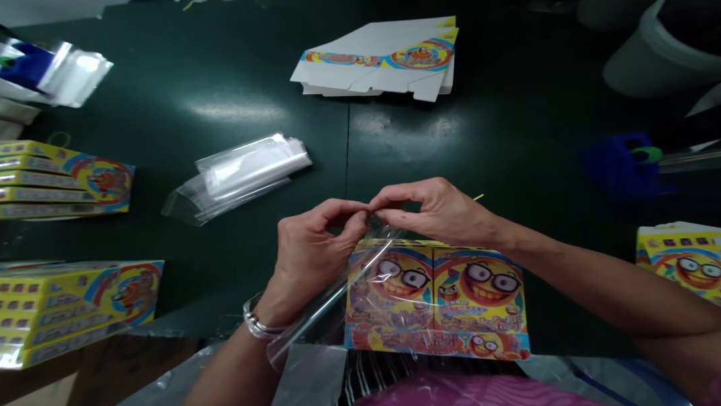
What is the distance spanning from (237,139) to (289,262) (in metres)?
0.494

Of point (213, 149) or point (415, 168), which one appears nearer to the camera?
point (415, 168)

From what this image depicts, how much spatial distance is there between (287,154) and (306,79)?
25.2 cm

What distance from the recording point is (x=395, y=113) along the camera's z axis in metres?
0.465

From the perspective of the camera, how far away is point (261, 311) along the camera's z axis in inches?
7.26

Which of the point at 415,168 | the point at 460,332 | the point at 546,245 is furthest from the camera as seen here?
the point at 415,168

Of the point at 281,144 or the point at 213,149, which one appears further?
the point at 213,149

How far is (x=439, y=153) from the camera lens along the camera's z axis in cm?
43.3

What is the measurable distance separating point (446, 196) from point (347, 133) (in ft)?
1.251

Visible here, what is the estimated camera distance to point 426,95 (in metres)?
0.429

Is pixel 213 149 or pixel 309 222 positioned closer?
pixel 309 222

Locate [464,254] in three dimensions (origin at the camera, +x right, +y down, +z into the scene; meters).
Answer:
(0.124, 0.081, 0.245)

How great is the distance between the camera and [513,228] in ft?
0.540

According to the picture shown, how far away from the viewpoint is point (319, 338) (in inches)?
15.75

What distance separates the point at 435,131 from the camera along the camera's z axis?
442mm

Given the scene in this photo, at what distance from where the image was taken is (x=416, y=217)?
176 millimetres

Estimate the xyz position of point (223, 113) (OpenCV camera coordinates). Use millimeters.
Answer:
(-340, -297, 532)

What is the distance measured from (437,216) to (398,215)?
35 millimetres

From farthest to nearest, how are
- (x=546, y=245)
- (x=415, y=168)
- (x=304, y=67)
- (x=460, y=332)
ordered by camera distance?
(x=304, y=67)
(x=415, y=168)
(x=460, y=332)
(x=546, y=245)

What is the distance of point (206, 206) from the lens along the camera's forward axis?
19.50 inches

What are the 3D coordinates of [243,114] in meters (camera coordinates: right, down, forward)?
(-0.287, -0.288, 0.525)

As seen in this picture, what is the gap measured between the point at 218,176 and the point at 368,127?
0.356 m

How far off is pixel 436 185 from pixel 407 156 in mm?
298
